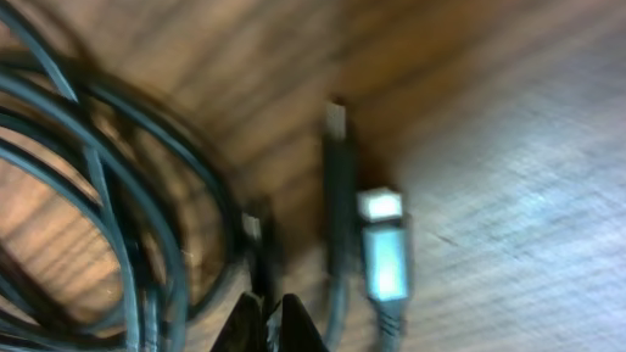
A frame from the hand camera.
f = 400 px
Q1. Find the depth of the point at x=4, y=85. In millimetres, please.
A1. 82

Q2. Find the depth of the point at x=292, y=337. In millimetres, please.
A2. 70

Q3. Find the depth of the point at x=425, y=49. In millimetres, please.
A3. 72

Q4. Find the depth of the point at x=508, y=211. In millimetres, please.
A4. 85

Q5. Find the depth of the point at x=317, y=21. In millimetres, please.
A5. 73

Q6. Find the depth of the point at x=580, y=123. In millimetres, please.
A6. 73

